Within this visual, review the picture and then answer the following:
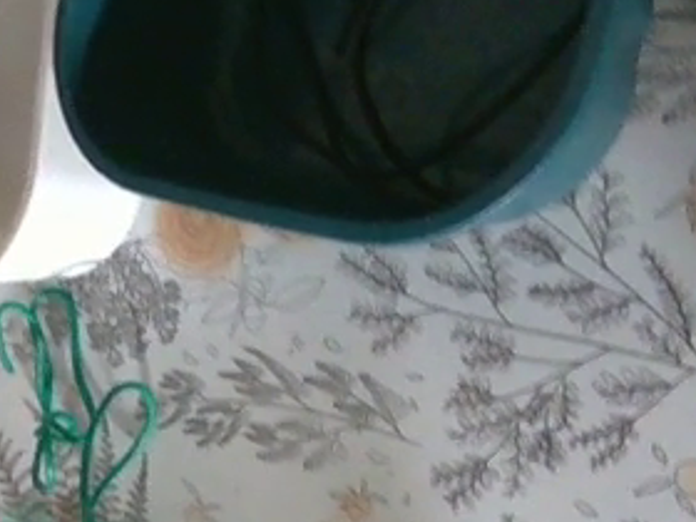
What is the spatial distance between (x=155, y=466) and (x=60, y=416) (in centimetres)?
5.1

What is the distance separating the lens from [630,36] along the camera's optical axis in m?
0.224

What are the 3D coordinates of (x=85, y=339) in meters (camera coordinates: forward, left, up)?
(0.360, 0.100, -0.030)

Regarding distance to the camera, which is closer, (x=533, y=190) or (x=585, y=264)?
(x=533, y=190)

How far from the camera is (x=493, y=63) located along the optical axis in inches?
11.00

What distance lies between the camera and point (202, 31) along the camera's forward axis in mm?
320

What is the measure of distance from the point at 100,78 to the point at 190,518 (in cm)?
15.1

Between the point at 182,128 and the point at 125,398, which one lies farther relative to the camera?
the point at 125,398

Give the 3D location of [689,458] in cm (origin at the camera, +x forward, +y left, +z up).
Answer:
(25.1, -8.2, -4.8)

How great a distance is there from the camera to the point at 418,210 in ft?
0.939

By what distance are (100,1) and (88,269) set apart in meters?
0.104

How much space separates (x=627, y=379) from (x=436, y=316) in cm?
5.5

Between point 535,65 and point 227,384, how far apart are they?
140 mm

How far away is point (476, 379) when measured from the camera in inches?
11.02

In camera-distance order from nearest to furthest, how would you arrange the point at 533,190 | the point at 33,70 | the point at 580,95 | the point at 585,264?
the point at 580,95 → the point at 533,190 → the point at 585,264 → the point at 33,70

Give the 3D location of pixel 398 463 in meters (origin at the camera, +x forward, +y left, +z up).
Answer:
(0.290, -0.014, -0.059)

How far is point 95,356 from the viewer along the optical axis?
356 millimetres

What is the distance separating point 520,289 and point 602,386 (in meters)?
0.033

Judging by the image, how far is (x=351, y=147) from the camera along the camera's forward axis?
301 mm

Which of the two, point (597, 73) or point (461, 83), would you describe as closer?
point (597, 73)

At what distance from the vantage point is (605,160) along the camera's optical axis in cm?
26.7

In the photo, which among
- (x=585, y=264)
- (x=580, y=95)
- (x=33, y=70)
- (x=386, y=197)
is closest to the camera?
(x=580, y=95)

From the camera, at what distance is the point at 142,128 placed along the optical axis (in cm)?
29.4
